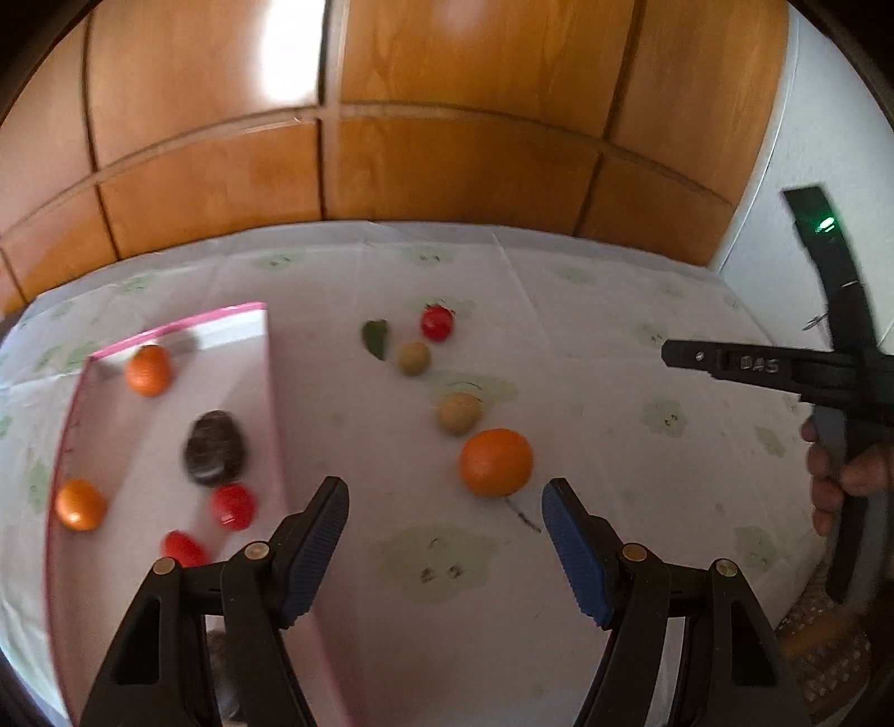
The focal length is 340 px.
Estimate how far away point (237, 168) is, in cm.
32.2
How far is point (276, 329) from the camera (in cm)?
26.4
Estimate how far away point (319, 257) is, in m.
0.341
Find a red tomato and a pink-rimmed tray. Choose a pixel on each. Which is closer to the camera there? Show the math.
Red tomato: pixel (437, 323), depth: about 26.9 cm
Pink-rimmed tray: pixel (269, 392), depth: about 18.6 cm
Comparison: 18.6 < 26.9
Closer to the camera: pink-rimmed tray
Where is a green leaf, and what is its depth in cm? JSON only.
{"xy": [376, 337], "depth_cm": 26.2}
